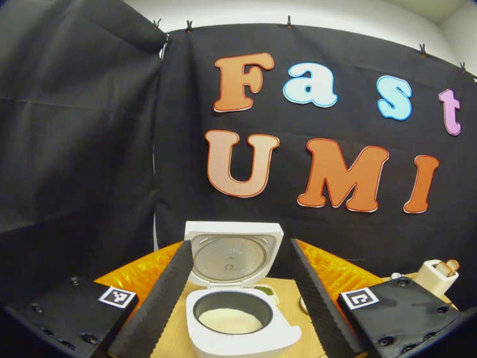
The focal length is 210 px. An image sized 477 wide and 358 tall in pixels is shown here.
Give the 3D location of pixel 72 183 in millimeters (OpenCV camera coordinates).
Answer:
(-543, 32, 515)

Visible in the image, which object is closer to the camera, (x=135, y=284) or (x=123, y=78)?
(x=135, y=284)

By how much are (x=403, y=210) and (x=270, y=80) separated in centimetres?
87.1

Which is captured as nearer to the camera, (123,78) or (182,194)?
(123,78)

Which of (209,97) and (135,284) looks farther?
(209,97)

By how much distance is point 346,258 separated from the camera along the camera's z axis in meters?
0.759

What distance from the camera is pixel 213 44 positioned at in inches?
32.23

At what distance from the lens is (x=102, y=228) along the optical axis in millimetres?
661

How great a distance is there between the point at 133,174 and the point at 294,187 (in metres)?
0.684

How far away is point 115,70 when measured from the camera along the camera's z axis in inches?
24.08

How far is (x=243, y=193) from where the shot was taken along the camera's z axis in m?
0.851

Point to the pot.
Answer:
[231, 319]

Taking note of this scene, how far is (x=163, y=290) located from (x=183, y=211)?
92.3cm

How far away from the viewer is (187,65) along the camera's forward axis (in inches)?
34.25

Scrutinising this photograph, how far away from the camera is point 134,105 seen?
2.508 ft

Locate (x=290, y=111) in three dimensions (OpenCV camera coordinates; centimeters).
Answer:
(20.9, -30.3, 76.2)

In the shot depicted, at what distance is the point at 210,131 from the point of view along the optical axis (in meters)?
0.864

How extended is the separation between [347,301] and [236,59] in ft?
3.276
